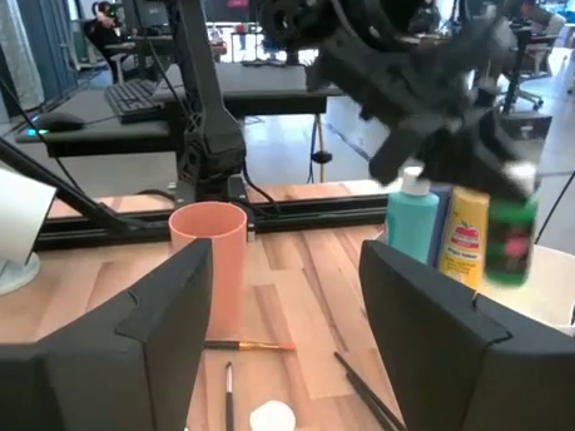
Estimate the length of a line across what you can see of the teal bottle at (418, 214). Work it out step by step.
Actual size ≈ 4.8 cm
Opposite edges: (388, 209), (436, 217)
Apparent size = √((436 - 388)² + (217 - 209)²) = 49 px
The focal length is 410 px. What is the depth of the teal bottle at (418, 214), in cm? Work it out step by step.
Depth = focal length × actual size / apparent size = 410 × 4.8 / 49 = 40.2 cm
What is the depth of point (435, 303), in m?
0.070
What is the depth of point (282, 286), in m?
0.515
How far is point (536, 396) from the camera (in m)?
0.049
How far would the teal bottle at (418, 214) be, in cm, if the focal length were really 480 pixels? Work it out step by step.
Depth = focal length × actual size / apparent size = 480 × 4.8 / 49 = 47.0 cm
